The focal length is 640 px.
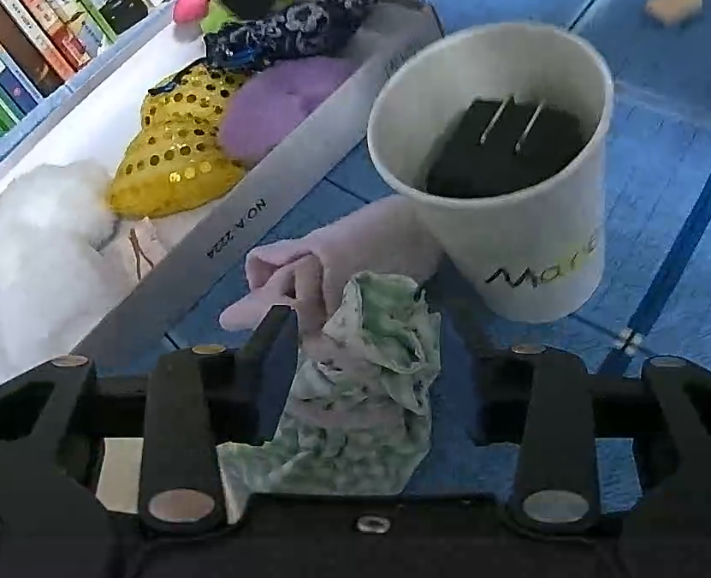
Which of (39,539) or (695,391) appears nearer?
(39,539)

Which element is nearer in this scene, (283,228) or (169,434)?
(169,434)

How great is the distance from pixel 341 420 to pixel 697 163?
0.579 ft

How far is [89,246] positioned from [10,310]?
0.176 ft

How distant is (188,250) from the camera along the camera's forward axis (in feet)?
0.928

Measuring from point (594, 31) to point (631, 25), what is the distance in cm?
2.1

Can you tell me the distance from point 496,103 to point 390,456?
0.122m

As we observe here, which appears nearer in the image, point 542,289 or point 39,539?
point 39,539

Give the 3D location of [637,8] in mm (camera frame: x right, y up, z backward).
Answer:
(153, 145, -294)

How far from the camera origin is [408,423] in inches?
8.04

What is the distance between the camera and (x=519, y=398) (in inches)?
3.99

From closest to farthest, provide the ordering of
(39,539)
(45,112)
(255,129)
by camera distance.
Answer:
1. (39,539)
2. (255,129)
3. (45,112)

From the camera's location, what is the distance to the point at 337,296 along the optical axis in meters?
0.197

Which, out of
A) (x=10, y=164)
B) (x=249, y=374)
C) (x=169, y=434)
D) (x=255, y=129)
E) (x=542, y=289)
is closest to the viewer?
(x=169, y=434)

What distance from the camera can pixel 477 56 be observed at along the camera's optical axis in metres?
0.201

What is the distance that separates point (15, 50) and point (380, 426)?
484 mm

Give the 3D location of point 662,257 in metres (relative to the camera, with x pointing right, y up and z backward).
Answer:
(0.116, 0.008, -0.224)

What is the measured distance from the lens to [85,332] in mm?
268

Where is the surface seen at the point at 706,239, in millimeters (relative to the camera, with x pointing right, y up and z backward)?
(134, 14, -219)

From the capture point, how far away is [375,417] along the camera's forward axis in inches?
7.75

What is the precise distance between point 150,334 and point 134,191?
0.274 ft

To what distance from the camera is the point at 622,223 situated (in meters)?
0.239

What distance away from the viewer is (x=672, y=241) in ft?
0.737
